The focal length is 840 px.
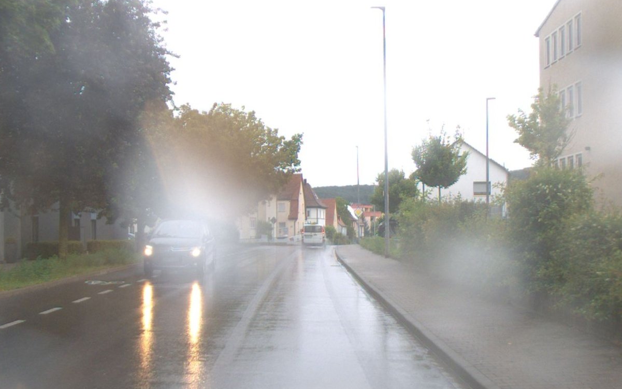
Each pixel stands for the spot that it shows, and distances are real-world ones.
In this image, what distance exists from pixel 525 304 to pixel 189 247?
44.7 feet

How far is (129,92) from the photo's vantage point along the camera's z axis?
24.2 meters

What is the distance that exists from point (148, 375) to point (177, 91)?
64.3ft

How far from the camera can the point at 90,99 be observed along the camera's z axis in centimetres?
2413

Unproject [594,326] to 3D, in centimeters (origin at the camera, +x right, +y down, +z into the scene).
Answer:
(358, 159, 1050)

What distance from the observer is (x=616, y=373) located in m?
7.93

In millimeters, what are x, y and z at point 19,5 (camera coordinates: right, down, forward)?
(-3742, -2307, 10835)

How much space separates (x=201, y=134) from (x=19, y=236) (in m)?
9.58

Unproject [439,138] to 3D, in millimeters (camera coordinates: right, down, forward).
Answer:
(6122, -2563, 40007)

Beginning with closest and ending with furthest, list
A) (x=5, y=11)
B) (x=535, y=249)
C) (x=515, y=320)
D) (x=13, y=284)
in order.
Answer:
(x=5, y=11)
(x=515, y=320)
(x=535, y=249)
(x=13, y=284)

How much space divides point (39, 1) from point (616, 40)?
31.5m

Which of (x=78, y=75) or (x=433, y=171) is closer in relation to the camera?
(x=78, y=75)

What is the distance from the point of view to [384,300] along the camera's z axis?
1683 centimetres

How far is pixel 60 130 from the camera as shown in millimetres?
24276

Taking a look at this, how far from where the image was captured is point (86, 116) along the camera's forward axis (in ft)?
80.4

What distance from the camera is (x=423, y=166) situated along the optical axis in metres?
40.0

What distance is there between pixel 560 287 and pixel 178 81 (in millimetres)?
14848

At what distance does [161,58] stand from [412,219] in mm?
8935

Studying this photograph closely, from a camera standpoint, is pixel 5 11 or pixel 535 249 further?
pixel 535 249

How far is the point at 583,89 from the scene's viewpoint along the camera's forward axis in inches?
1626

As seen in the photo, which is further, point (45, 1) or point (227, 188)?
point (227, 188)

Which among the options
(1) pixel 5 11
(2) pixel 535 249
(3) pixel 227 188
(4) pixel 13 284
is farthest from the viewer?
(3) pixel 227 188

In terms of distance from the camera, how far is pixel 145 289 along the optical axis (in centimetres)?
3512
